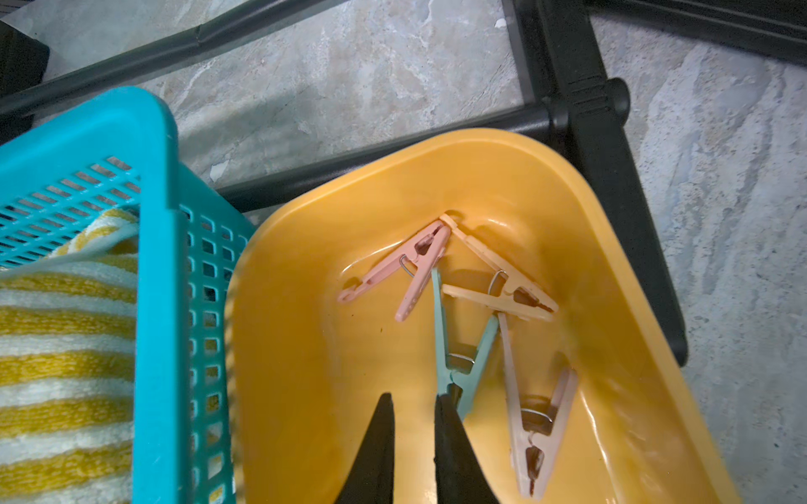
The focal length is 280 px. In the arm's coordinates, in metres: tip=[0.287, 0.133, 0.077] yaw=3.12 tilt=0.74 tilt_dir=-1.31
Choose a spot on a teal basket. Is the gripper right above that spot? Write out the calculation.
Teal basket: at (99, 160)
Spot straight below the gripper: (439, 378)
Error right in the picture ≈ -0.164 m
Error up in the picture ≈ 0.101 m
Picture right, in the arm's axes = (cos(yaw), sin(yaw)) = (cos(3.12), sin(3.12)) = (-1.000, 0.022)
Picture up, in the arm's axes = (-sin(yaw), cos(yaw)) = (-0.022, -1.000)
Move = error right × picture right + error up × picture up = -0.164 × (-1.000, 0.022) + 0.101 × (-0.022, -1.000) = (0.162, -0.105) m
New position = tip + move = (0.287, 0.133) + (0.162, -0.105) = (0.449, 0.028) m
Length of the move = √(0.162² + (-0.105)²) = 0.193 m
Lined up (within 0.02 m)? 0.193 ≥ 0.02, so no
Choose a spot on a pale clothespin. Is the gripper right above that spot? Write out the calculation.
Pale clothespin: at (421, 249)
Spot straight below the gripper: (439, 378)
Error right in the picture ≈ -0.012 m
Error up in the picture ≈ 0.070 m
Picture right, in the arm's axes = (cos(yaw), sin(yaw)) = (cos(3.12), sin(3.12)) = (-1.000, 0.022)
Picture up, in the arm's axes = (-sin(yaw), cos(yaw)) = (-0.022, -1.000)
Move = error right × picture right + error up × picture up = -0.012 × (-1.000, 0.022) + 0.070 × (-0.022, -1.000) = (0.010, -0.070) m
New position = tip + move = (0.287, 0.133) + (0.010, -0.070) = (0.297, 0.063) m
Length of the move = √(0.010² + (-0.070)²) = 0.071 m
Lined up (within 0.02 m)? 0.071 ≥ 0.02, so no
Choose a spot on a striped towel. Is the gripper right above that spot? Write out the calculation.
Striped towel: at (74, 333)
Spot straight below the gripper: (439, 378)
Error right in the picture ≈ -0.128 m
Error up in the picture ≈ 0.022 m
Picture right, in the arm's axes = (cos(yaw), sin(yaw)) = (cos(3.12), sin(3.12)) = (-1.000, 0.022)
Picture up, in the arm's axes = (-sin(yaw), cos(yaw)) = (-0.022, -1.000)
Move = error right × picture right + error up × picture up = -0.128 × (-1.000, 0.022) + 0.022 × (-0.022, -1.000) = (0.128, -0.025) m
New position = tip + move = (0.287, 0.133) + (0.128, -0.025) = (0.415, 0.108) m
Length of the move = √(0.128² + (-0.025)²) = 0.130 m
Lined up (within 0.02 m)? 0.130 ≥ 0.02, so no
